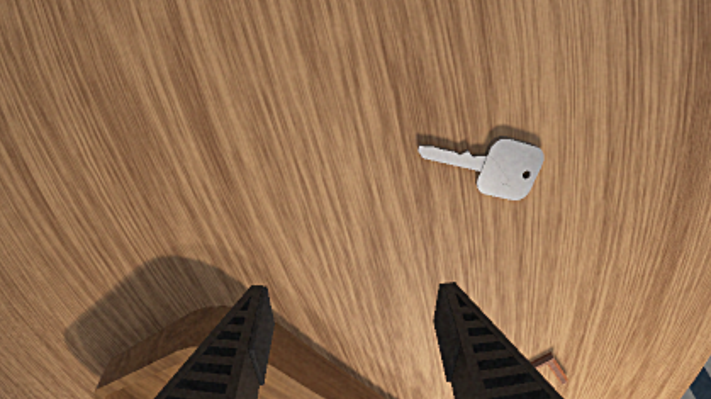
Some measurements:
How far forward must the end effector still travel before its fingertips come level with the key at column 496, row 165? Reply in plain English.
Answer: Approximately 66 millimeters.
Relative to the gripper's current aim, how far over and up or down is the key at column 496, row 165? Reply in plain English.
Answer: Shift 60 millimeters to the right and 11 millimeters up.
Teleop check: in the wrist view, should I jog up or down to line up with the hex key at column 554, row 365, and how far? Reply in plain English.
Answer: 146 millimeters down.
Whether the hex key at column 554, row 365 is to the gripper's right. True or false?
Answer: True
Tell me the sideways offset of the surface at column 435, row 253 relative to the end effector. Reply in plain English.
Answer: Roughly 40 millimeters to the right.
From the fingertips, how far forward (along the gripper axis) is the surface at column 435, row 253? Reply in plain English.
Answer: 71 millimeters in the pointing direction.
